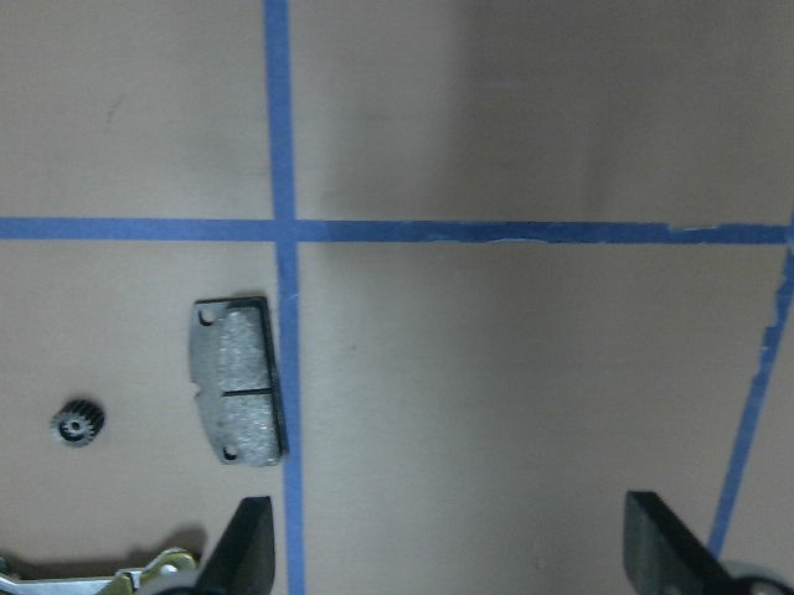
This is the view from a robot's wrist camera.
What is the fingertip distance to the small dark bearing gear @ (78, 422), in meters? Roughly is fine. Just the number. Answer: 0.21
